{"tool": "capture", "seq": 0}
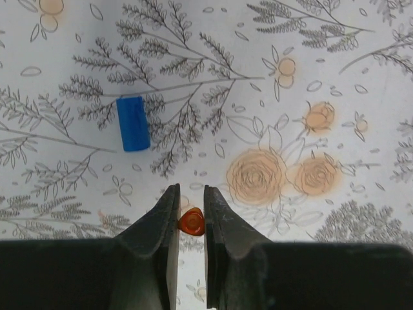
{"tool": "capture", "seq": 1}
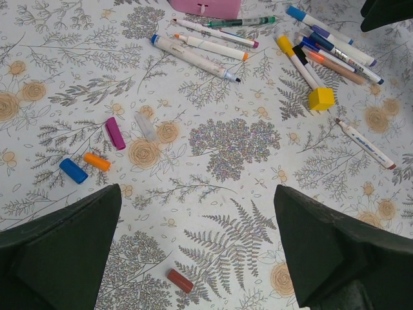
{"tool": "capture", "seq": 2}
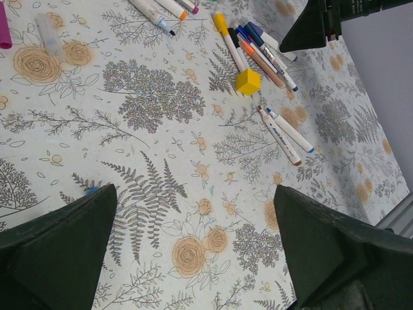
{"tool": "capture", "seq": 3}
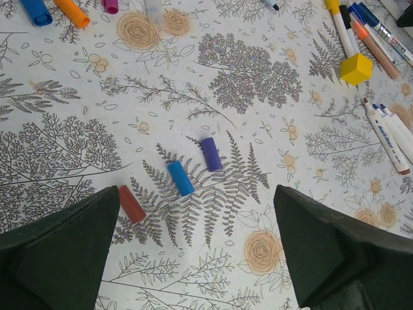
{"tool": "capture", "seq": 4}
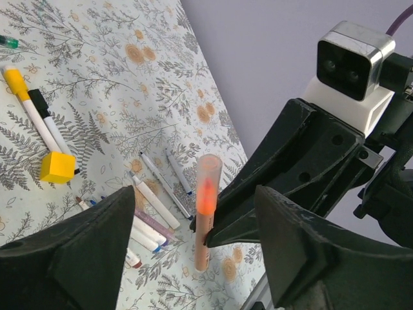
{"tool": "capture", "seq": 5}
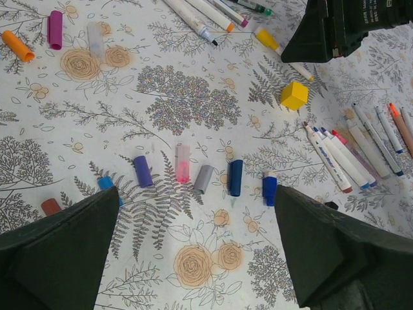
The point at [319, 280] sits 0.094 m from the camera.
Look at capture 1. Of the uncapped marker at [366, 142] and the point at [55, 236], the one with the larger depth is the uncapped marker at [366, 142].
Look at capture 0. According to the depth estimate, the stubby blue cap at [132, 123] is 0.156 m from the camera.
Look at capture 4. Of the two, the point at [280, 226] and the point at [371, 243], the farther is the point at [280, 226].
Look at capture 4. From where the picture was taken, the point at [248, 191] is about 0.204 m away.
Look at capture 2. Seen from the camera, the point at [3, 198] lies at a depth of 0.210 m.
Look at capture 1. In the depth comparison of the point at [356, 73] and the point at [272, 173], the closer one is the point at [272, 173].
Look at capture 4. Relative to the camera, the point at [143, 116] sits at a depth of 0.444 m.
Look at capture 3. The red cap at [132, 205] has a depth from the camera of 0.219 m.
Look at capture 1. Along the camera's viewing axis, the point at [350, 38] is 0.479 m out.
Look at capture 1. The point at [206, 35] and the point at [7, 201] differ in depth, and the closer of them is the point at [7, 201].
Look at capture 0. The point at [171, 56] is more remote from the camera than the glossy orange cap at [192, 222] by 0.041 m.
